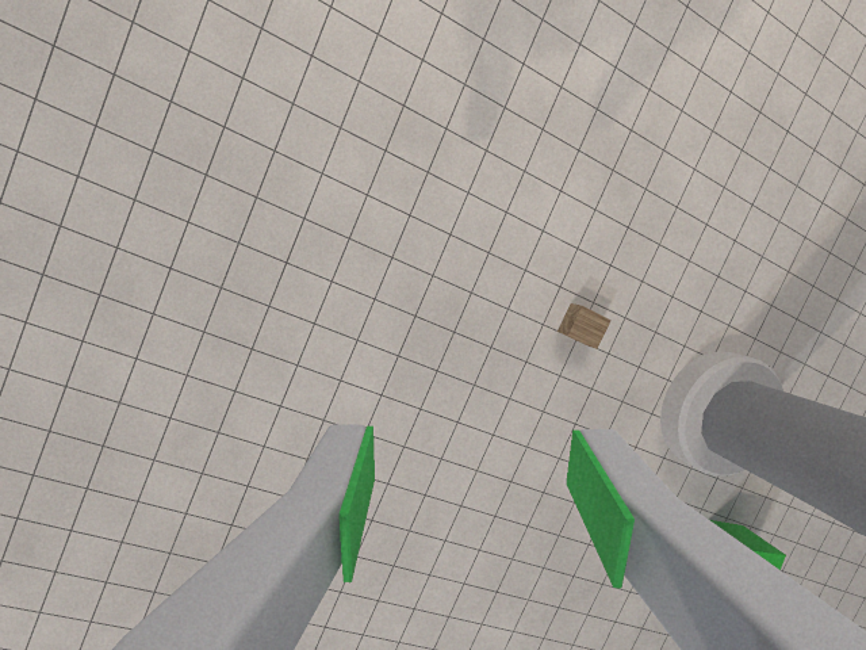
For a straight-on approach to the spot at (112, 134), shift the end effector seven inches left and four inches up.
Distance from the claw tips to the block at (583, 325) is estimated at seven inches.
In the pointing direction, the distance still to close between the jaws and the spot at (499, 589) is six inches.
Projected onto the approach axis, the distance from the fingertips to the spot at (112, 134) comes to five inches.
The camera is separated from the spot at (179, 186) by nine inches.
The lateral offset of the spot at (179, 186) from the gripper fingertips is six inches left.
